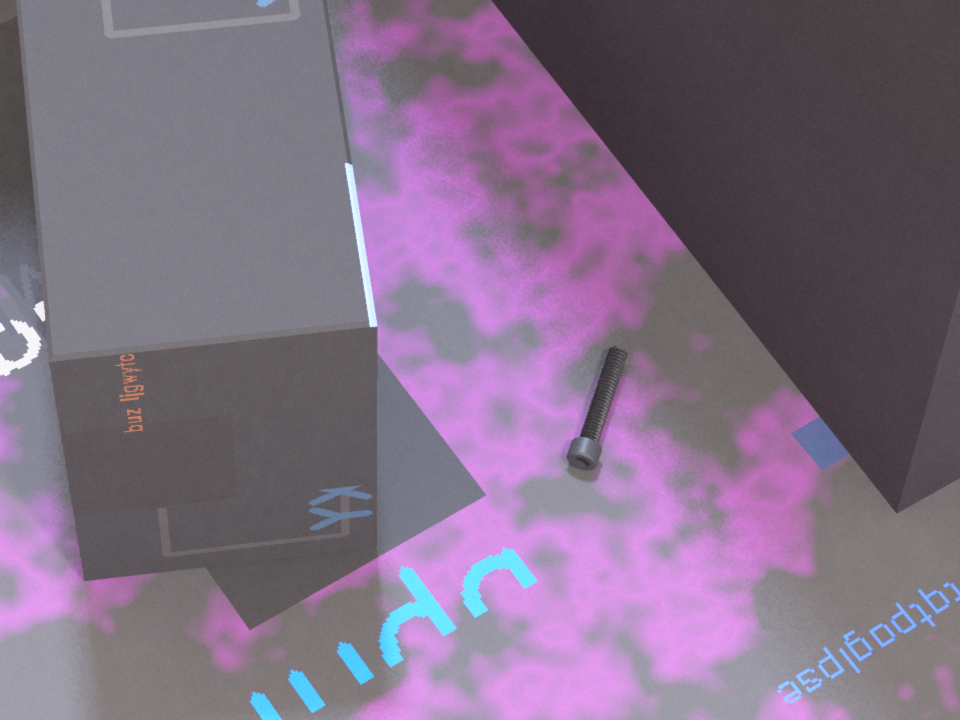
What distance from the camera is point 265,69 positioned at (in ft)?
1.888

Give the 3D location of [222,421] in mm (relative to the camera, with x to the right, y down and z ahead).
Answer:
(-45, 11, 567)

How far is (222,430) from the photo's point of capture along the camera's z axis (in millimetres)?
570

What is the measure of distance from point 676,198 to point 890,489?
7.5 centimetres

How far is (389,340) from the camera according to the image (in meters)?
0.640

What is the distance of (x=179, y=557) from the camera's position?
1.989 ft

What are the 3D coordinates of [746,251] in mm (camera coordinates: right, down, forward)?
(52, -21, 628)

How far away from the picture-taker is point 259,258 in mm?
554

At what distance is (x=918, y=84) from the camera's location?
0.535 metres

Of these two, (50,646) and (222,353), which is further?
(50,646)

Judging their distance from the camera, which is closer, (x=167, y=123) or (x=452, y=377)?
(x=167, y=123)

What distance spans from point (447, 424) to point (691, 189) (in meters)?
0.067

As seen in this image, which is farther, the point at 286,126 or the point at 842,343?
the point at 842,343

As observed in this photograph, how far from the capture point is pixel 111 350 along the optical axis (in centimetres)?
54.3

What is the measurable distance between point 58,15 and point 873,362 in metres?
0.163

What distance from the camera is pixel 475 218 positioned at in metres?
0.656

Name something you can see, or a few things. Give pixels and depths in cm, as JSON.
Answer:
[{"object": "box", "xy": [201, 280], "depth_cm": 55.1}]

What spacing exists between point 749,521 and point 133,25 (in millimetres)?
152
